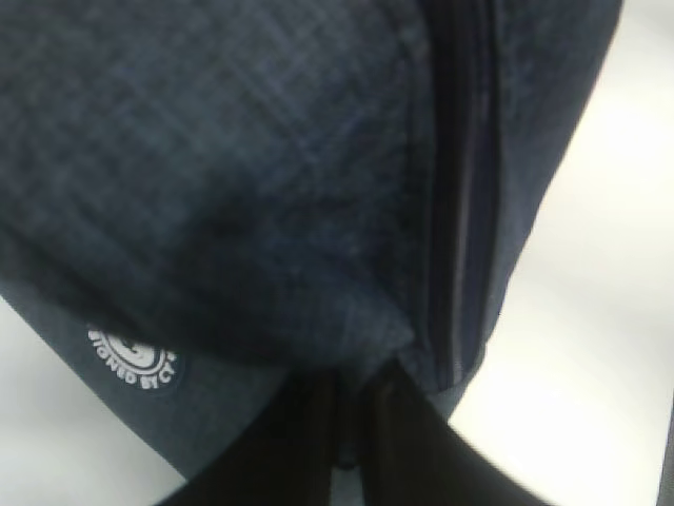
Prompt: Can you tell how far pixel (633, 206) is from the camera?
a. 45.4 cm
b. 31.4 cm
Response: b

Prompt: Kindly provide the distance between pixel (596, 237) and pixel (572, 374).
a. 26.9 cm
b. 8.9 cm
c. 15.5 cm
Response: b

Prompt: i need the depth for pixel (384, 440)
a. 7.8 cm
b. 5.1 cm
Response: a

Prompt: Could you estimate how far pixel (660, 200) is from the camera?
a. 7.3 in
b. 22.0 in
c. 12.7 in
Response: c

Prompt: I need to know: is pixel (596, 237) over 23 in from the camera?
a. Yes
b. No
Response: b

